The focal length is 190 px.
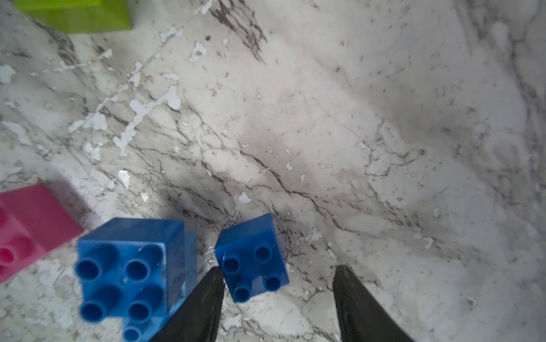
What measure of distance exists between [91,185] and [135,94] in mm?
52

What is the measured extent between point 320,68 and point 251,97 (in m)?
0.040

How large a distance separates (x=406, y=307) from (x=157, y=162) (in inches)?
7.35

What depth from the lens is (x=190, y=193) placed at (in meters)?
0.109

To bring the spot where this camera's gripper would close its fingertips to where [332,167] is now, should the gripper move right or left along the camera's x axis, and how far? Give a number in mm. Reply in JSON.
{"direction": "right", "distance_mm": 34}

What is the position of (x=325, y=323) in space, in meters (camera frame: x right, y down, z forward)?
(0.035, 0.098, 0.132)

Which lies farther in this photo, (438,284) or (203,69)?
(438,284)

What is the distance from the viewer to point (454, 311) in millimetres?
140

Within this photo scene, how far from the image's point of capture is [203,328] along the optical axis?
78mm

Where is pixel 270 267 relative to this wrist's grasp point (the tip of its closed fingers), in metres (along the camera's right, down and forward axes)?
(-0.003, -0.004, 0.005)

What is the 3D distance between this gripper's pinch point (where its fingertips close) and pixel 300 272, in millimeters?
35

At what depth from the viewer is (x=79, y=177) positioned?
0.103m

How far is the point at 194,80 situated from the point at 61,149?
0.077m

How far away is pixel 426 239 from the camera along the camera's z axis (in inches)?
5.03

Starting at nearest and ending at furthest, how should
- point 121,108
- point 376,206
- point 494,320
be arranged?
point 121,108
point 376,206
point 494,320

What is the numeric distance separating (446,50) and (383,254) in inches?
4.71

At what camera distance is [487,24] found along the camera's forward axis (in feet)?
0.353

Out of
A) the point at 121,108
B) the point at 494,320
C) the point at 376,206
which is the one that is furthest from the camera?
the point at 494,320

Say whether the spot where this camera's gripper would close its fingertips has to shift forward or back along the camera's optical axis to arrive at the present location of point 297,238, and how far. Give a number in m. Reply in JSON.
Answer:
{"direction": "forward", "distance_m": 0.024}

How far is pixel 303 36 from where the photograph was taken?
101 millimetres

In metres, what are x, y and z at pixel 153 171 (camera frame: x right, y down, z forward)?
(-0.067, 0.001, 0.105)

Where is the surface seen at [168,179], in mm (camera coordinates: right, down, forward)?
(-59, 5, 107)

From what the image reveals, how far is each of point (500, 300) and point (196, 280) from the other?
0.220 meters

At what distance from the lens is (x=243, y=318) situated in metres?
0.126

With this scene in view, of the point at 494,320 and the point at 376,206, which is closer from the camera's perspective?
the point at 376,206

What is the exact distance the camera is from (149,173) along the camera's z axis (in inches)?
4.15

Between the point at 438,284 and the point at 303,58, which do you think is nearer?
the point at 303,58
